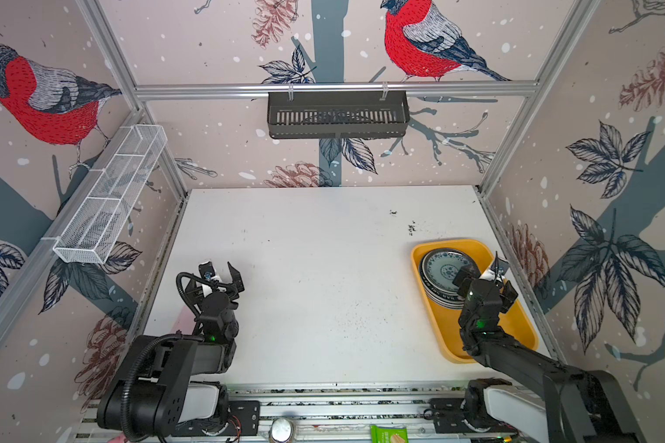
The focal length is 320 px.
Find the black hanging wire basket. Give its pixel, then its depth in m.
(292, 115), 0.955 m
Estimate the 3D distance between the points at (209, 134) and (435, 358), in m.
0.98
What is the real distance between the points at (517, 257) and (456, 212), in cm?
24.5
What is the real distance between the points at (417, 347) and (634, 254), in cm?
51.4
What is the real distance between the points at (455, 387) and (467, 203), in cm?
65.5
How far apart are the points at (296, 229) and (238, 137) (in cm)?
37.1
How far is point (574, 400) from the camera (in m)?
0.43
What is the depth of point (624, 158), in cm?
67.6
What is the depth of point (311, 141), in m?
1.11
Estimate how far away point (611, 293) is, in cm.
71.7
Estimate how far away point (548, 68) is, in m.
0.88
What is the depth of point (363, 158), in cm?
118.1
